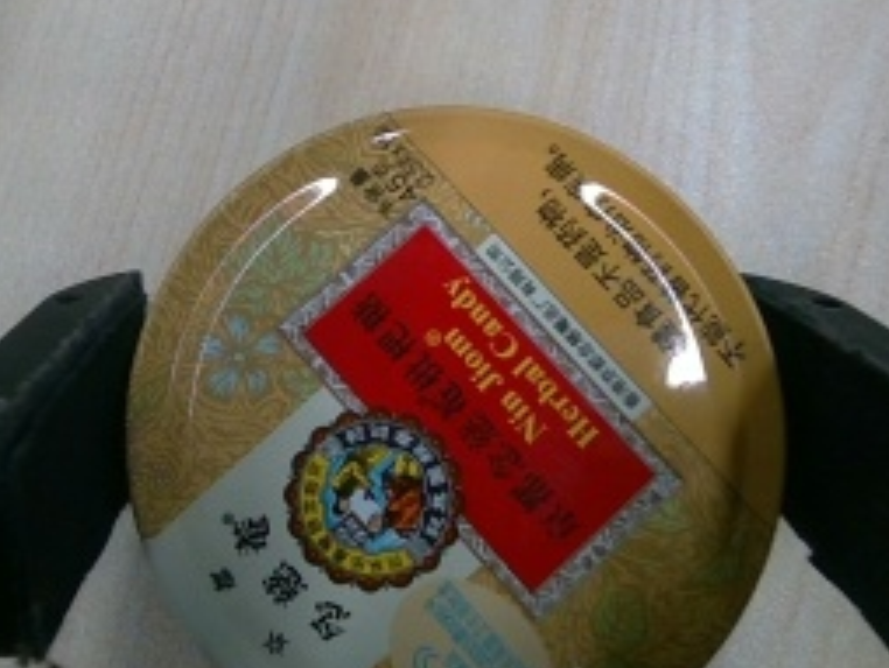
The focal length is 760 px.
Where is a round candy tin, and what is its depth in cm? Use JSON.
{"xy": [456, 435], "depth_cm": 8.1}
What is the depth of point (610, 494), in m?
0.080
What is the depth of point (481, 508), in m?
0.080
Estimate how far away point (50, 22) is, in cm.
11.2
